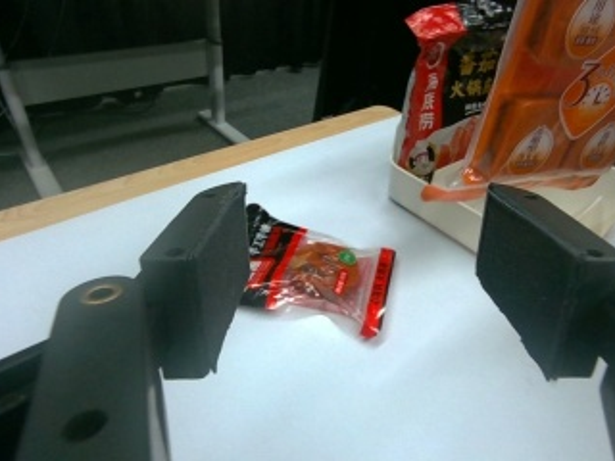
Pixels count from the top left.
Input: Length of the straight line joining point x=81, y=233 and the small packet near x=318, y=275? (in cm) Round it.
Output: 23 centimeters
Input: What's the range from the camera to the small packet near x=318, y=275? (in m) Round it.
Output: 0.35 meters
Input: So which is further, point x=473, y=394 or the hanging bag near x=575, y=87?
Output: point x=473, y=394
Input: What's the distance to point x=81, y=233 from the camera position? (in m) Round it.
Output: 0.40 meters
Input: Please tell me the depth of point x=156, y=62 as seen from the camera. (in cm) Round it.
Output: 170 centimeters
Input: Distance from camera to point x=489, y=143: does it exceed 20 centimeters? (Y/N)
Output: Y
